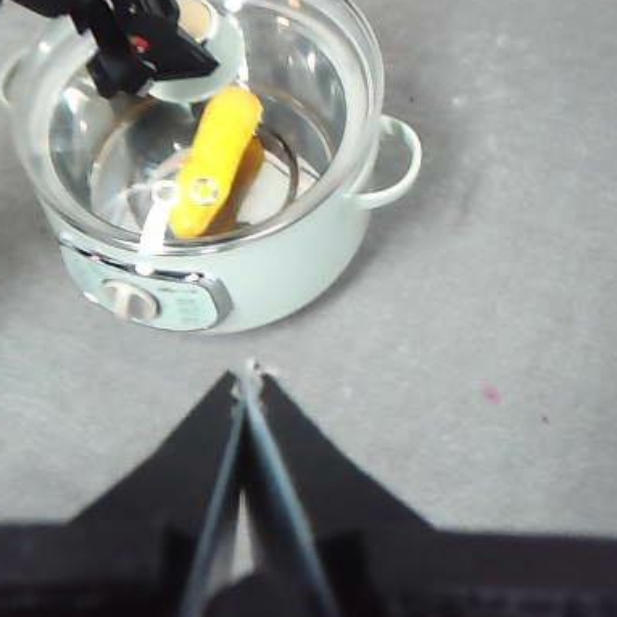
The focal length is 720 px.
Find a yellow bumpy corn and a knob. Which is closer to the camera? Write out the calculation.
Yellow bumpy corn: pixel (231, 120), depth ~ 53.3 cm
Knob: pixel (134, 305), depth ~ 46.5 cm
Compare the depths: 46.5 < 53.3
Answer: knob
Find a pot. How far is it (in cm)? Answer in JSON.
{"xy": [102, 160], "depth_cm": 56.5}
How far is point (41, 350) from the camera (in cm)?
55.3
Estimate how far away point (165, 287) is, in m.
0.449
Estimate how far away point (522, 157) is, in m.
0.601
